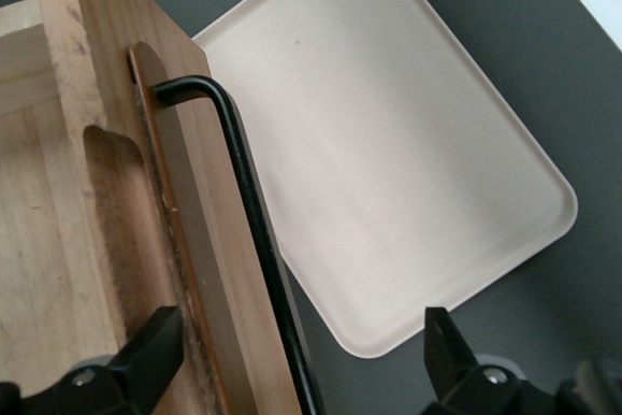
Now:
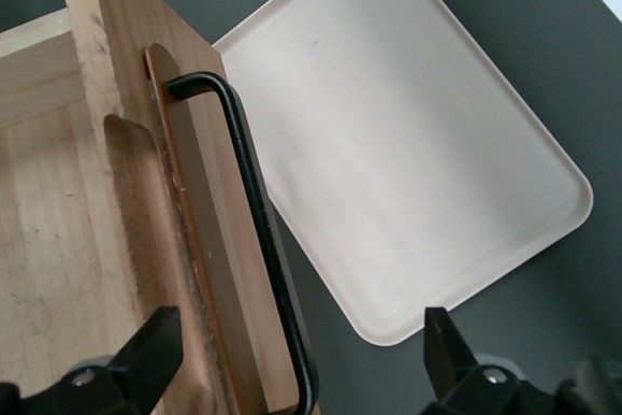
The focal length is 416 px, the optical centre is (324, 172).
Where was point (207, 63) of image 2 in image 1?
[193, 64]
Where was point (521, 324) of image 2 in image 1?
[507, 331]
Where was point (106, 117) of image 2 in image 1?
[86, 128]
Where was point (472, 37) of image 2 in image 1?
[459, 41]
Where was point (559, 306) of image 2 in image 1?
[544, 314]
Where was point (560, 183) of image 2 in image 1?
[545, 190]
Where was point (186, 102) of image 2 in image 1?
[174, 108]
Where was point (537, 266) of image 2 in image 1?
[523, 273]
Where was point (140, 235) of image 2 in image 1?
[126, 265]
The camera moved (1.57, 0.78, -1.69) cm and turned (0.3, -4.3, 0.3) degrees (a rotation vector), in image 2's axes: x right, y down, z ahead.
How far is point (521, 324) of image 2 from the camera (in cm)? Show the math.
In image 1: (507, 331)
Lens distortion: small
With the camera's turn undone = (507, 331) rotated by (-0.3, 4.3, -0.3) degrees = (547, 338)
Parallax in x = 547 − 521 = 26 px
Pixels from centre = 547 − 324 = 223 px
Depth = (focal length × move right − pixels from centre × move ahead) ÷ parallax = (416 × 1.57 − 223 × (-1.69)) ÷ 26 = (653.12 − (-376.87)) ÷ 26 = 1029.99 ÷ 26 = 39.6 cm
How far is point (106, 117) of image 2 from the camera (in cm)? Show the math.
In image 1: (86, 128)
Lens distortion: small
With the camera's turn undone = (86, 128) rotated by (-0.3, 4.3, -0.3) degrees = (126, 133)
Parallax in x = 126 − 106 = 20 px
Pixels from centre = 126 − 324 = -198 px
Depth = (focal length × move right − pixels from centre × move ahead) ÷ parallax = (416 × 1.57 − (-198) × (-1.69)) ÷ 20 = (653.12 − 334.62) ÷ 20 = 318.5 ÷ 20 = 15.9 cm
